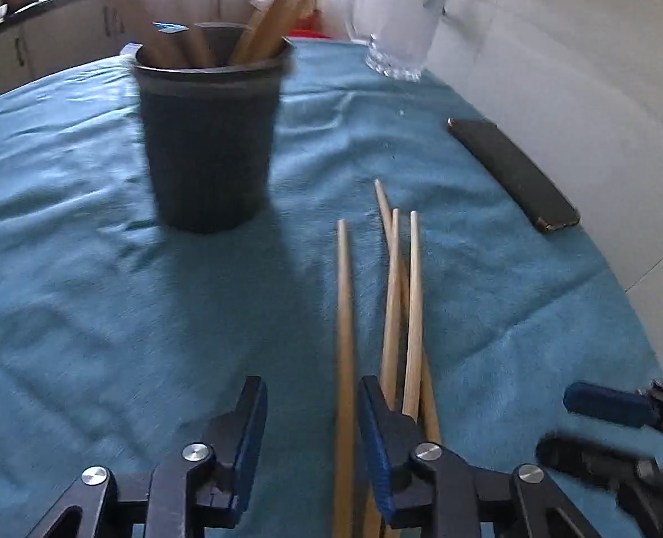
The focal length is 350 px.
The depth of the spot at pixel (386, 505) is 6.5cm.
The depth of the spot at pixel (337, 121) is 29.1cm.
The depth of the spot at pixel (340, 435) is 13.5cm.
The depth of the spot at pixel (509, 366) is 17.6cm.
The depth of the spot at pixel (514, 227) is 25.7cm.
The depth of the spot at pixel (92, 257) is 16.3cm.
